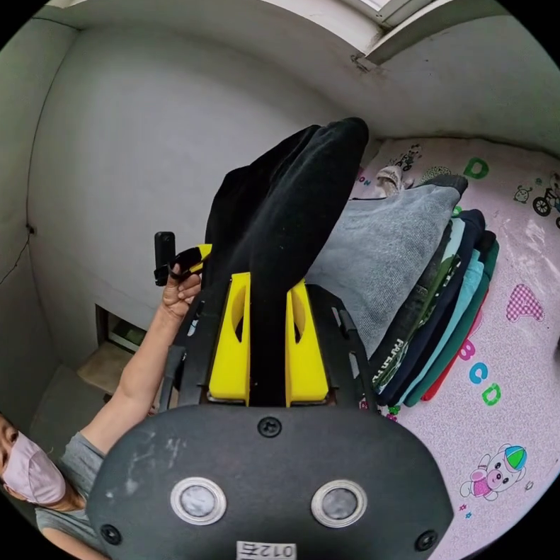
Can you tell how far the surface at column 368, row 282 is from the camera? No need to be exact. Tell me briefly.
Depth: 8 in.

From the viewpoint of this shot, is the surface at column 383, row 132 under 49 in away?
Yes.

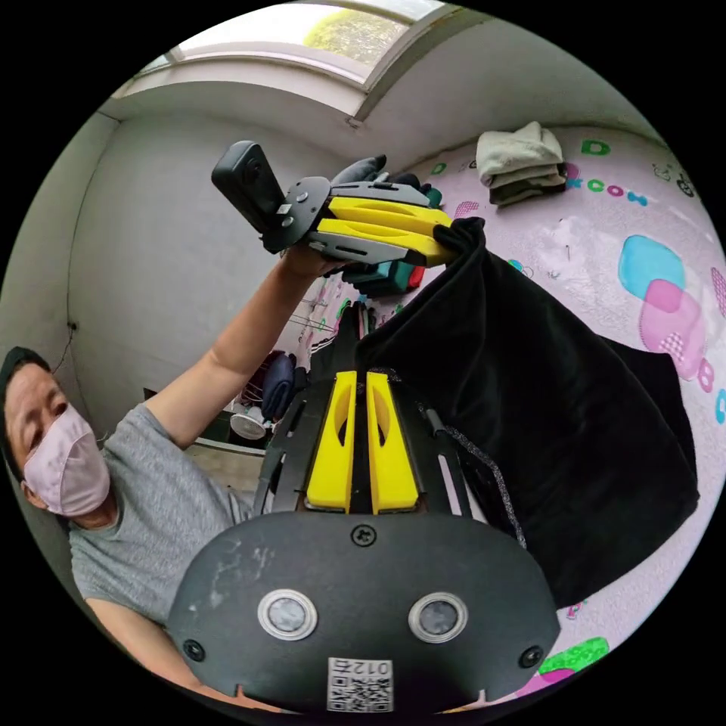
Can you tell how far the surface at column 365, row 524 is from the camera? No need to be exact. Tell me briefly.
Depth: 2 in.

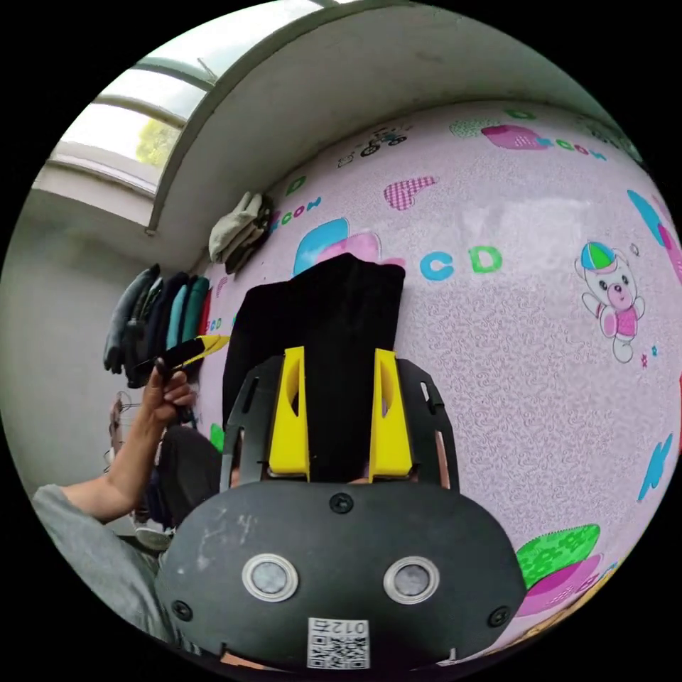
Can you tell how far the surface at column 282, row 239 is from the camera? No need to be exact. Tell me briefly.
Depth: 18 in.

